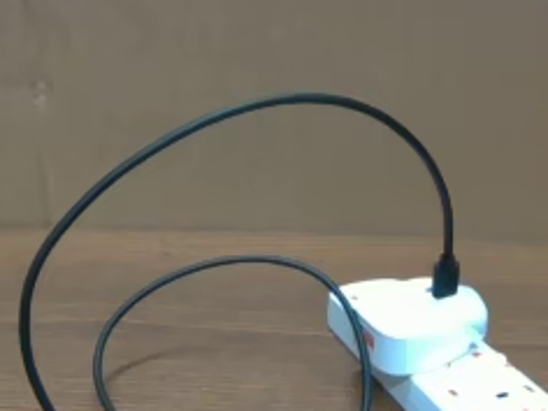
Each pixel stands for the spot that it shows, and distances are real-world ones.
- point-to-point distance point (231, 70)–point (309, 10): 7.4 cm
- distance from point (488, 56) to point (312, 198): 17.3 cm
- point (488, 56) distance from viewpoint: 58.7 cm
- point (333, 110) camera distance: 60.3 cm
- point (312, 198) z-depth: 63.0 cm
